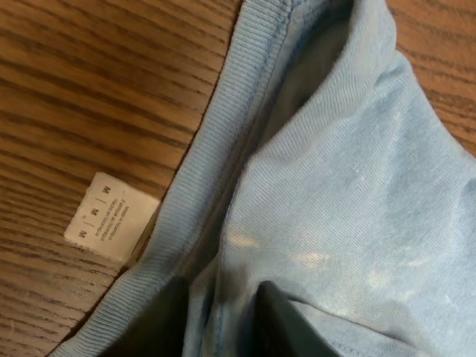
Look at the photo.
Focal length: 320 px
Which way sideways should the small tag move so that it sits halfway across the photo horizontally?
right
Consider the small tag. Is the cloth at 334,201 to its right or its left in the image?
right
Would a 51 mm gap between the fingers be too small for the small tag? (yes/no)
no
